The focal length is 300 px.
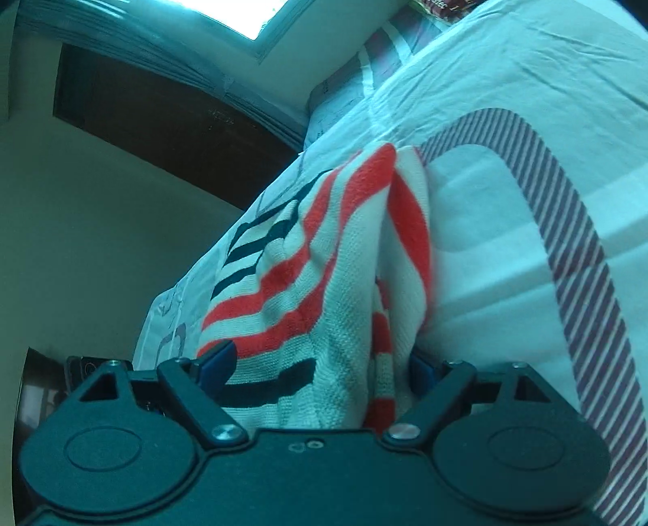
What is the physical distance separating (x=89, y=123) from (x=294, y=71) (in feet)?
5.40

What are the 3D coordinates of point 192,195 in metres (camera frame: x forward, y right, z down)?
(2.169, -1.008, -0.645)

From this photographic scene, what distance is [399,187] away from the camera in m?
0.16

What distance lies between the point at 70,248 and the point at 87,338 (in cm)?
63.4

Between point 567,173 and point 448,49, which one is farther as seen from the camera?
point 448,49

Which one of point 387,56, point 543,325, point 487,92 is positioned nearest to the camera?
point 543,325

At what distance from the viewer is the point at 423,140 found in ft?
0.61

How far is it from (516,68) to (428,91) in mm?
83

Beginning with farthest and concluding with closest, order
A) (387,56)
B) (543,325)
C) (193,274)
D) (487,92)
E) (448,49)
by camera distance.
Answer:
(387,56) → (193,274) → (448,49) → (487,92) → (543,325)

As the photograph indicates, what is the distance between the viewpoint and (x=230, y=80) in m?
1.37

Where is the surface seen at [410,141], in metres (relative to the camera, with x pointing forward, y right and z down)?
(0.198, 0.067, -0.100)

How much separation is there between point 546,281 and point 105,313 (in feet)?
7.07

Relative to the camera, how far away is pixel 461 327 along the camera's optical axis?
12.4cm

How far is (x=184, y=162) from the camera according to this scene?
6.471 feet

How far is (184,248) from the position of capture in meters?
2.06

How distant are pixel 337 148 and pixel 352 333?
24.5 centimetres

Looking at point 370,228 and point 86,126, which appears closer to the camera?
point 370,228

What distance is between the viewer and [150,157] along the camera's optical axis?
6.305 feet

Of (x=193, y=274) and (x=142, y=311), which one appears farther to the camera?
(x=142, y=311)

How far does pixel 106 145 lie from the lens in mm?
1752

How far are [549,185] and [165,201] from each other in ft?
7.79

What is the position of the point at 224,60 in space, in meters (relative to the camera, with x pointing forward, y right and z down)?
(1.323, -0.545, -1.245)

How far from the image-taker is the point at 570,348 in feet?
0.26
